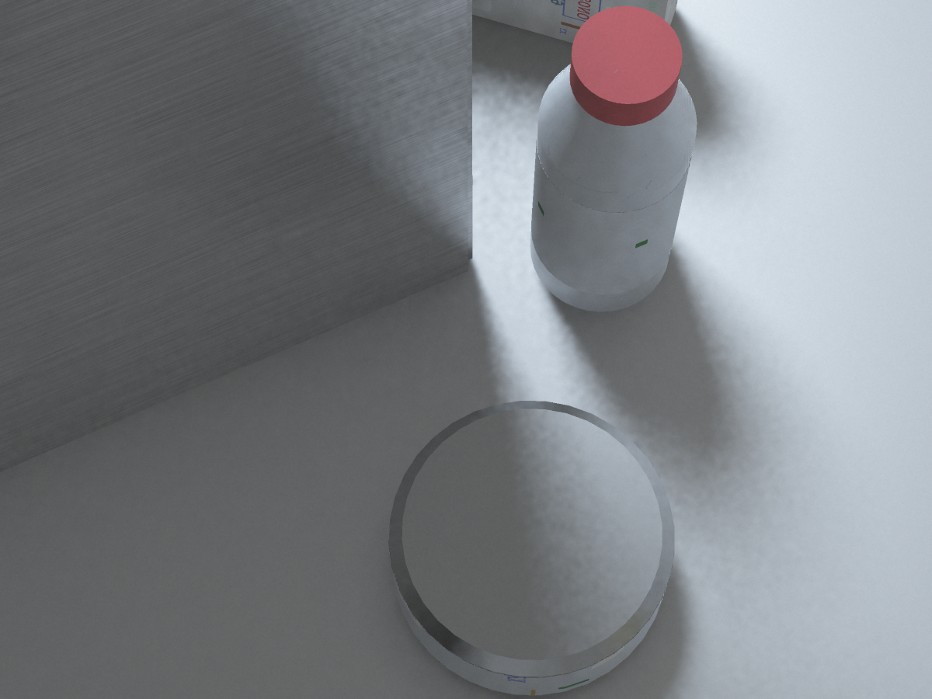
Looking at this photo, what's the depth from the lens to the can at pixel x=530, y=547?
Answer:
The can at pixel x=530, y=547 has a depth from the camera of 621 mm.
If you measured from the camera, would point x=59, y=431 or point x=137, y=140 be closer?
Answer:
In the comparison between point x=59, y=431 and point x=137, y=140, the closer to the camera is point x=137, y=140.
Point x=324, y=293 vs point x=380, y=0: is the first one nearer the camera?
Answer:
No.
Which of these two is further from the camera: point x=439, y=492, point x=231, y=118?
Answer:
Of point x=439, y=492 and point x=231, y=118, the more remote from the camera is point x=439, y=492.
